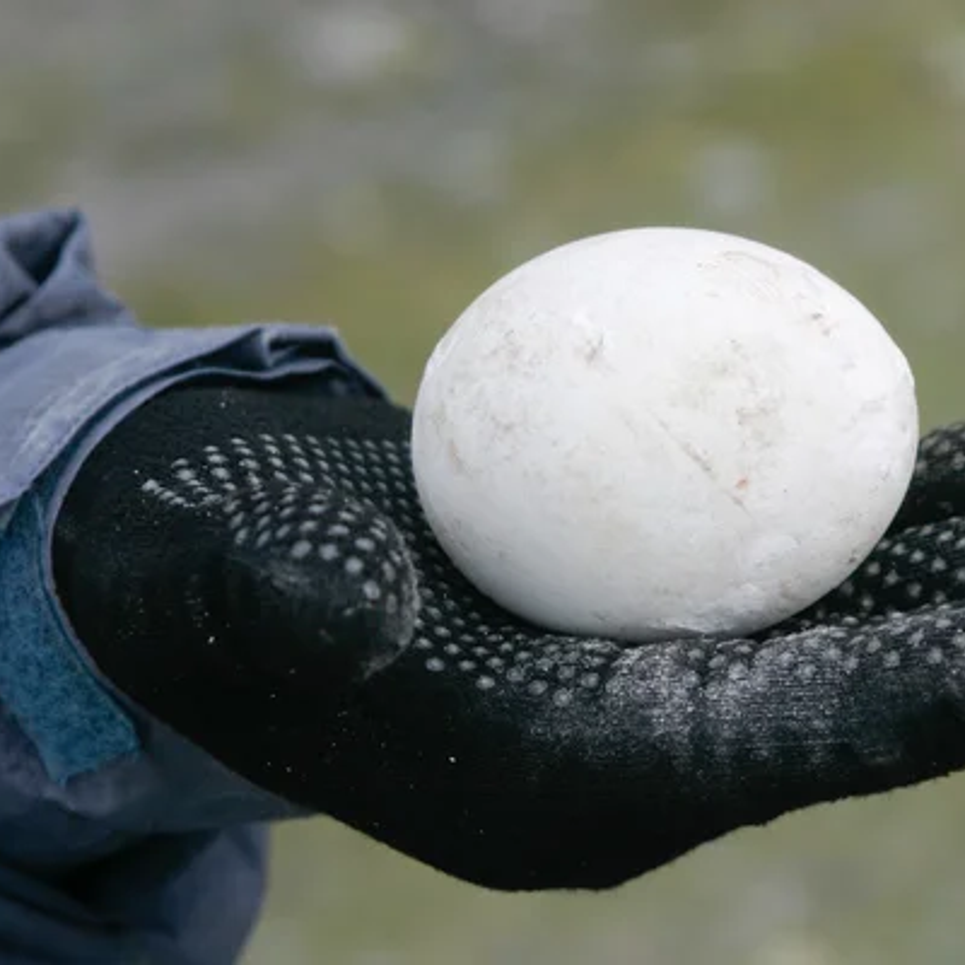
Prompt: does the camera sit more than 90 cm from the black glove
Write 1 for yes and 0 for no.
Response: 0

Prompt: I need to know if the large white egg seen at (664, 435) is closer than 60 cm to the camera. Write 1 for yes and 0 for no.
Response: 1

Prompt: So how far away from us is point (589, 452) in this picture? Measure in cm.
Response: 44.6 cm

Prompt: How far from the camera would you say point (618, 787) is? Measure in cm.
Response: 41.1 cm

Prompt: Estimate the real-world distance between the black glove seen at (604, 734) and the large white egg seen at (664, 435). Measure in cm.
Response: 5.9 cm

